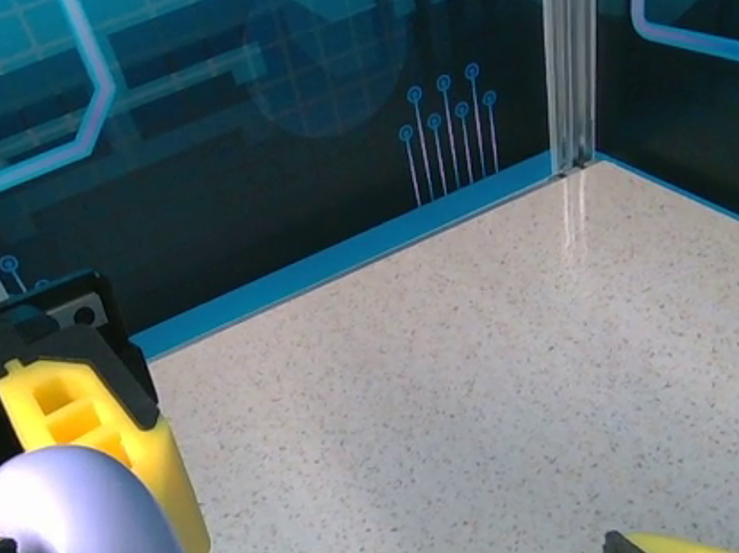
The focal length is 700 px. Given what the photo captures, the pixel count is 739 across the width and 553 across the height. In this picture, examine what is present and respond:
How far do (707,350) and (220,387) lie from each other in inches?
16.39

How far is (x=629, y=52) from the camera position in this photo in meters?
0.793

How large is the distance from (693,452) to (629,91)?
1.499 feet

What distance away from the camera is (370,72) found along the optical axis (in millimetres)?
757

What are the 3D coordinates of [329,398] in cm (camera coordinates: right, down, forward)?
(-3.6, 10.8, 61.0)

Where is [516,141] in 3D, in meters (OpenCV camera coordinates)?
(0.179, -0.165, 0.890)

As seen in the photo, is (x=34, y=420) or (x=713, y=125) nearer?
(x=34, y=420)

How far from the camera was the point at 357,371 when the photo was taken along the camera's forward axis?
0.632 metres

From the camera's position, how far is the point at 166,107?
0.674 m

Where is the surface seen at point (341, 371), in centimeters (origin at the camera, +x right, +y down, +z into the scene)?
(-2.6, 8.7, 63.6)

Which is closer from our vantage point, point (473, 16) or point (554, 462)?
point (554, 462)

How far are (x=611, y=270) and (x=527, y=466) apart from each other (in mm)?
248

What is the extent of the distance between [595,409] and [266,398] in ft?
0.904

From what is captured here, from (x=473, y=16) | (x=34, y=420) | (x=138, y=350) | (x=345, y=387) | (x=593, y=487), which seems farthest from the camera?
(x=473, y=16)

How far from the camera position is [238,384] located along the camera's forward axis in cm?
64.7

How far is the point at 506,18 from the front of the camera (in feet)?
2.637

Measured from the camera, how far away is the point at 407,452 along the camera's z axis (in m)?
0.546

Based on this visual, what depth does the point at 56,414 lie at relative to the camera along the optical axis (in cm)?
13.7

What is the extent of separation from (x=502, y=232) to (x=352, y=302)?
7.19 inches

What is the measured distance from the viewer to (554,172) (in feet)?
2.961

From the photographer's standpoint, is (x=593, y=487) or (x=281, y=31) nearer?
(x=593, y=487)

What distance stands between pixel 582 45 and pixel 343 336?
44.2 cm

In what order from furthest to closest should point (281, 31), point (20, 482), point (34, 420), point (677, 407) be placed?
1. point (281, 31)
2. point (677, 407)
3. point (34, 420)
4. point (20, 482)
